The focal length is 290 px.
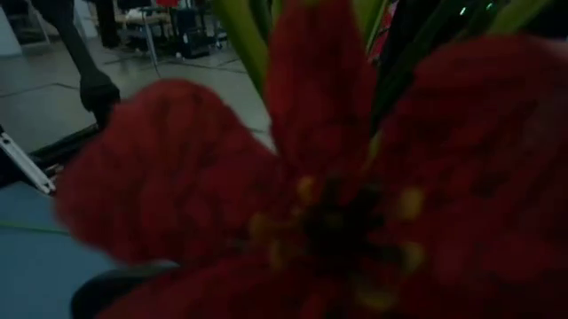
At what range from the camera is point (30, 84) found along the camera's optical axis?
4208 mm

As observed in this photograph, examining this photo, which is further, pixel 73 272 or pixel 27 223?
pixel 27 223

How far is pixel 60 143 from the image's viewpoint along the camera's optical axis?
0.733m

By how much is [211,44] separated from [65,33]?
5064mm

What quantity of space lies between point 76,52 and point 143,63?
15.482 ft

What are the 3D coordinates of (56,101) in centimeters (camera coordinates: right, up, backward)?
(-288.9, 76.6, -357.9)

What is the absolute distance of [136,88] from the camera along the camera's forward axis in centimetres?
379.7

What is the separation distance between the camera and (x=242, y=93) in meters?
3.468

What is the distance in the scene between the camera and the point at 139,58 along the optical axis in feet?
16.654

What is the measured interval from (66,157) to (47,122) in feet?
10.096

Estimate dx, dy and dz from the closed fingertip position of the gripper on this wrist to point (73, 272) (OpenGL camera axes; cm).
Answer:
(-32.4, -14.4, -31.0)

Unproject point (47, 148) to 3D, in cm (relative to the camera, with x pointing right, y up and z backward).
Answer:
(-60.1, 3.5, -71.6)

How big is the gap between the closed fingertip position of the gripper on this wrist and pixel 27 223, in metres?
0.625

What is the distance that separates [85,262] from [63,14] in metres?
0.668

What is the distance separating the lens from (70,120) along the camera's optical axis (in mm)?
3080

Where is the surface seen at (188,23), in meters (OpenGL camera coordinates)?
(-1.701, 2.429, -4.992)

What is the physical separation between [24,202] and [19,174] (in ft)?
0.321

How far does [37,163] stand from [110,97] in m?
0.232

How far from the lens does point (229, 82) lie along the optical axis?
3.857 meters

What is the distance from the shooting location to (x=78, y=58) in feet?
2.440

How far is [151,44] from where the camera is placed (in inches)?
192.67
